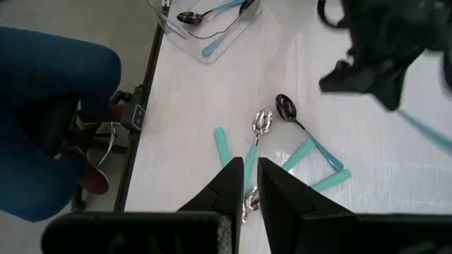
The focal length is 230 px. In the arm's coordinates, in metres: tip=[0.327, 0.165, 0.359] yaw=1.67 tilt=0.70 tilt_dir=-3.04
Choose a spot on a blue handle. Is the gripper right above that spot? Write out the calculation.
Blue handle: at (337, 166)
Spot straight below the gripper: (234, 198)
Gap right in the image ≈ 0.216 m
Gap up in the image ≈ 0.065 m
Image right, in the arm's axes = (cos(yaw), sin(yaw)) = (cos(1.67), sin(1.67)) = (-0.099, 0.995)
Image up, in the arm's axes = (-sin(yaw), cos(yaw)) = (-0.995, -0.099)
Move = gap right * image right + gap up * image up = 0.216 * (-0.099, 0.995) + 0.065 * (-0.995, -0.099) = (-0.086, 0.208) m
New position = tip + move = (0.327, 0.165) + (-0.086, 0.208) = (0.241, 0.373) m
Length of the move = sqrt((-0.086)^2 + 0.208^2) = 0.225 m
Lined up (within 0.02 m)? 0.225 >= 0.02, so no
